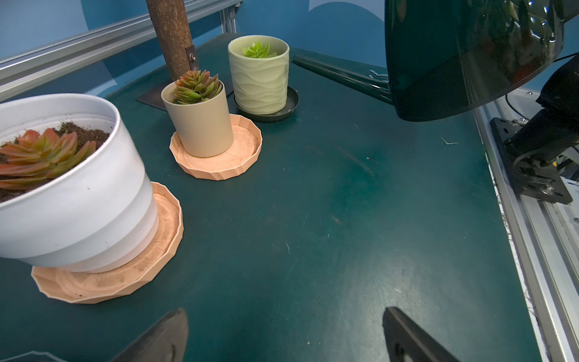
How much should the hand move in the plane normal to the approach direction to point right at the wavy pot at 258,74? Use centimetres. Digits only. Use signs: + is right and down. [-4.6, -10.0]
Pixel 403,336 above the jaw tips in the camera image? no
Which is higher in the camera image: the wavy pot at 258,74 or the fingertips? the wavy pot at 258,74
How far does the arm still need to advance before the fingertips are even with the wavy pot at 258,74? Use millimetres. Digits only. 315
